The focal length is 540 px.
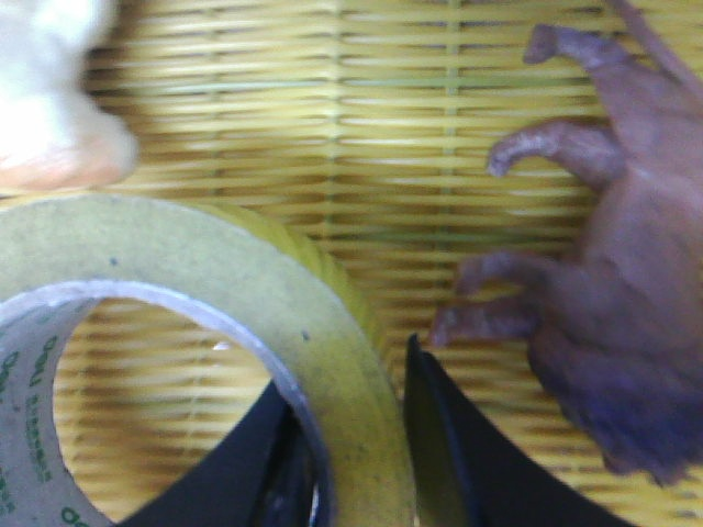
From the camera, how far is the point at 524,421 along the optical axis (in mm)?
154

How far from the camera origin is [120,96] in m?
0.153

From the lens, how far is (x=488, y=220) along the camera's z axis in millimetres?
149

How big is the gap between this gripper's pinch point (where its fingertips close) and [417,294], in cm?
4.5

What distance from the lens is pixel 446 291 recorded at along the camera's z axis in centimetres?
15.2

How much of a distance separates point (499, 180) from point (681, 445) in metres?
0.076

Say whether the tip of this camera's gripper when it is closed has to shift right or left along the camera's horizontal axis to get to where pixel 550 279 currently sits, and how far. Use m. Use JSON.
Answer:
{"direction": "right", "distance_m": 0.043}

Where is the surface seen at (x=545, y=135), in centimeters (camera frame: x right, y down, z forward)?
(4.9, -2.9, 13.6)

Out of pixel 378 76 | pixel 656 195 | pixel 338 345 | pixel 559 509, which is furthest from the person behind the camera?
pixel 378 76

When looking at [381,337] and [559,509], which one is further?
[381,337]

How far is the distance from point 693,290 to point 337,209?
0.088 meters

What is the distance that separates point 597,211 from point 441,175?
42 mm

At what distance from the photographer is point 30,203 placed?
3.72 inches

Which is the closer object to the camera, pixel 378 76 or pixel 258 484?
pixel 258 484

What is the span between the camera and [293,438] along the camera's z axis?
8.8 cm

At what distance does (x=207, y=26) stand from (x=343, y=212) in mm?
63

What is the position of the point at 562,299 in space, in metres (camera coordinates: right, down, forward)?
(0.049, 0.011, 0.125)

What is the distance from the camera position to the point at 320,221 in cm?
15.4

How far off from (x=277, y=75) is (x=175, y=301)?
0.273ft

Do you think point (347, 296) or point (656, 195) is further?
point (656, 195)

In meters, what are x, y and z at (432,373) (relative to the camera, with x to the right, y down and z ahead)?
(0.016, 0.023, 0.102)

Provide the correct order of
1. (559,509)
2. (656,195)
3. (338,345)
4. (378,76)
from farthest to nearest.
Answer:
(378,76) → (656,195) → (338,345) → (559,509)

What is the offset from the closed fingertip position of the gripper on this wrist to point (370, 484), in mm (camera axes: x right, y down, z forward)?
(1, 9, -21)

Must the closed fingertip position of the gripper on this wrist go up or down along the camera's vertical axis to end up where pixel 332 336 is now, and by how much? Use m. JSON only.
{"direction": "up", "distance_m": 0.017}

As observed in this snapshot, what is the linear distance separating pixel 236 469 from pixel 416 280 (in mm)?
89

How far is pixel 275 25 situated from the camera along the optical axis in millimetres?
151

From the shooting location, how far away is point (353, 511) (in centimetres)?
9.5
